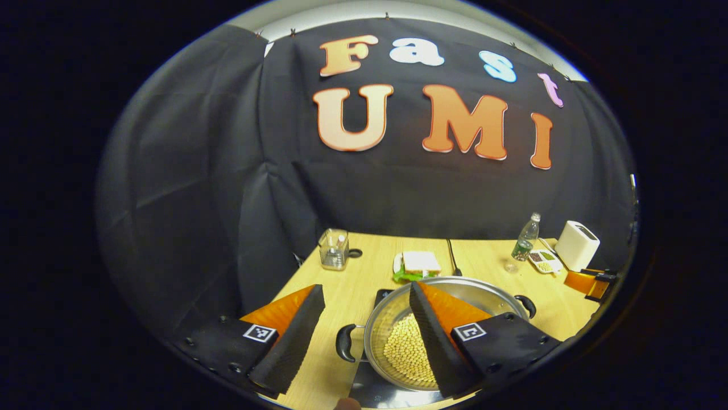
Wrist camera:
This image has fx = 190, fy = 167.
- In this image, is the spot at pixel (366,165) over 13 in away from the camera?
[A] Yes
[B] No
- A
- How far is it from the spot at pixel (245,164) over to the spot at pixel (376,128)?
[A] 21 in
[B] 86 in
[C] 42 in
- A
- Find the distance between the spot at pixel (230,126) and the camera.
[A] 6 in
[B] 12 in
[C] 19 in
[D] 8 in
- C
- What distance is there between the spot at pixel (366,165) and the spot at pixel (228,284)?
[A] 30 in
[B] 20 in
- A
